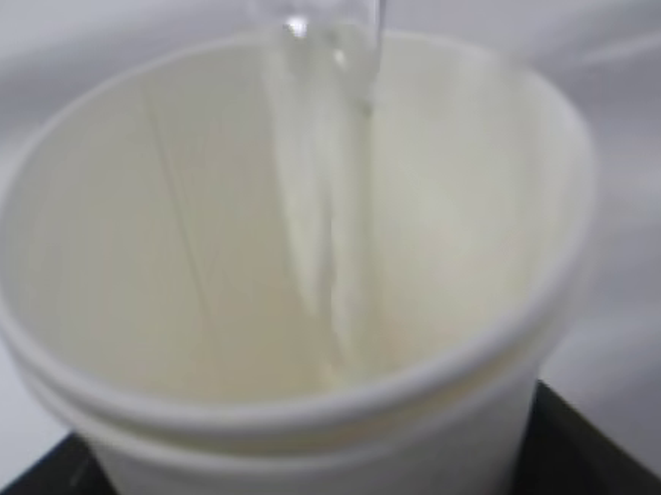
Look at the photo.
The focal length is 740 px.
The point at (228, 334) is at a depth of 13.7cm.
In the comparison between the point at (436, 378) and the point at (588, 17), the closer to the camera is the point at (436, 378).
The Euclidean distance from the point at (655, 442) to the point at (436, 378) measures 13.0cm.
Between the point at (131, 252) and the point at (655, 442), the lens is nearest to the point at (131, 252).
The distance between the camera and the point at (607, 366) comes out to 19.4cm.
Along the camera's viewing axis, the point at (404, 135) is 11.4cm out.
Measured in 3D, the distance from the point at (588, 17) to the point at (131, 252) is 26.3cm.
